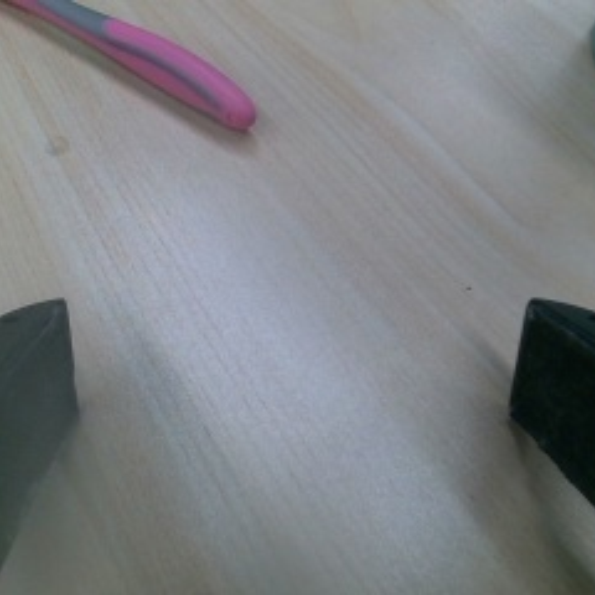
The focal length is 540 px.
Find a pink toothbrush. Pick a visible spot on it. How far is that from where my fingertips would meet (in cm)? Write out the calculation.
Where the fingertips would meet: pixel (287, 328), depth ≈ 11.2 cm
Pink toothbrush: pixel (145, 53), depth ≈ 13.6 cm
Ahead = object depth - fingertip depth = 13.6 - 11.2 = 2.4 cm
Right of the fingertips ≈ -3.4 cm
Down from the fingertips ≈ -6.8 cm
Distance = √(ahead² + right² + down²) = √(2.4² + (-3.4)² + (-6.8)²) = 8.0 cm
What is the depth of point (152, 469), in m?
0.10
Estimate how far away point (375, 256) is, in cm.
11.8
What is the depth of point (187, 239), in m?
0.12
